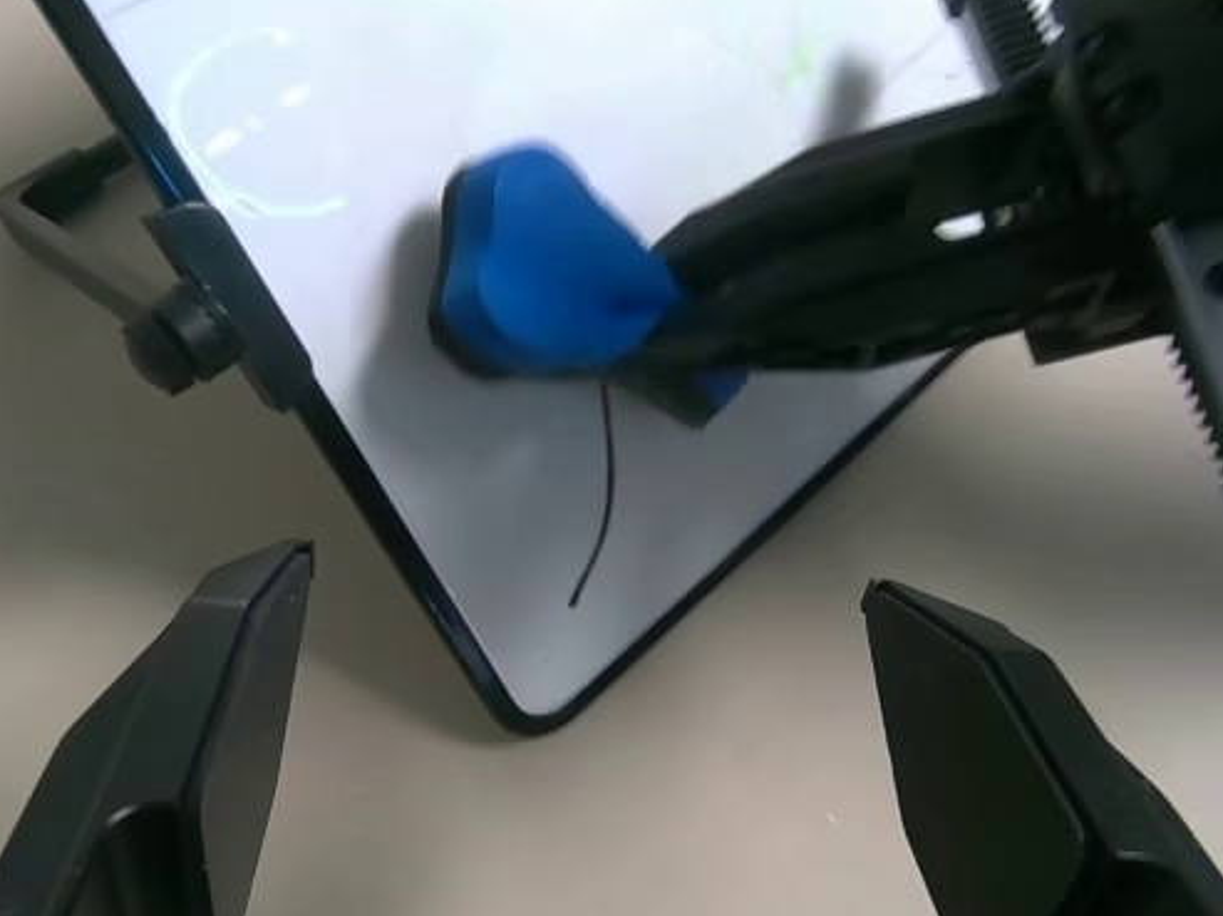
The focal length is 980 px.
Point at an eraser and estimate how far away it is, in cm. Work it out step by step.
Pixel: (547, 274)
Edges: (499, 376), (641, 241)
Size in pixels = sqrt((641 - 499)**2 + (376 - 241)**2) = 196 px
Real size ~ 3.6 cm
Distance from the camera = focal length * real size / size in pixels = 980 * 3.6 / 196 = 18.0 cm
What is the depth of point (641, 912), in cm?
19.5
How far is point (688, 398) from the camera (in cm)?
20.0
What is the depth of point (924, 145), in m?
0.168
